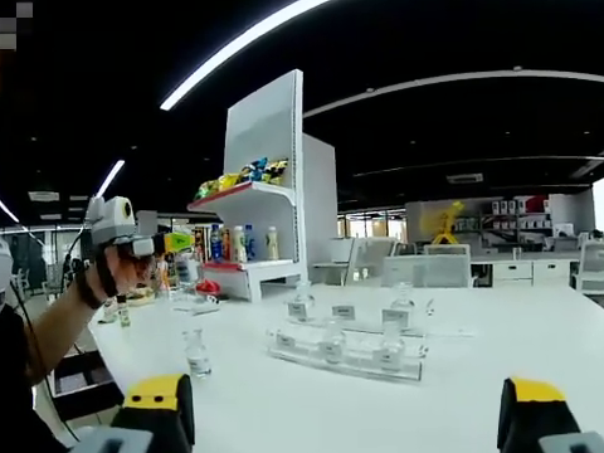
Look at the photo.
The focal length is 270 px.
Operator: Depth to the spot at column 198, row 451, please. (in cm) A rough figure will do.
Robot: about 22 centimetres
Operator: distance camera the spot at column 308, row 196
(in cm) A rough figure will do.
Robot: about 353 centimetres
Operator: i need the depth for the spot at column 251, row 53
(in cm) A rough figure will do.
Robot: about 226 centimetres
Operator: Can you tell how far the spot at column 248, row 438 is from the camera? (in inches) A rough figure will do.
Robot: about 10 inches
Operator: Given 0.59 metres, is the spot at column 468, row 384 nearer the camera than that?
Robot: yes
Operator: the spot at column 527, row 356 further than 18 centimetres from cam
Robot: yes
